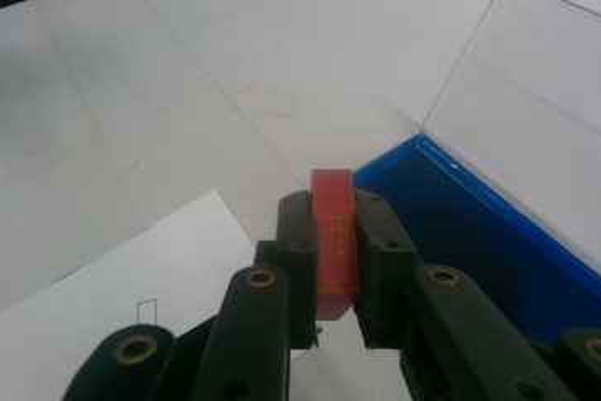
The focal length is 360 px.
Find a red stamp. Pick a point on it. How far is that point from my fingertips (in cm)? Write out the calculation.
Where the fingertips would meet: pixel (325, 221), depth ≈ 11.2 cm
Red stamp: pixel (336, 243), depth ≈ 9.0 cm
Forward = object depth - fingertip depth = 9.0 - 11.2 = -2.2 cm
Right of the fingertips ≈ 0.1 cm
Down from the fingertips ≈ 0.4 cm
Straight-line distance = √(forward² + right² + down²) = √((-2.2)² + 0.1² + 0.4²) = 2.2 cm
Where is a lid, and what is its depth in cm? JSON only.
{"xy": [553, 126], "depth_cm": 22.6}
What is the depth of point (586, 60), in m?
0.256
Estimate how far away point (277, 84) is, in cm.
27.0
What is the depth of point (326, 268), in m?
0.087
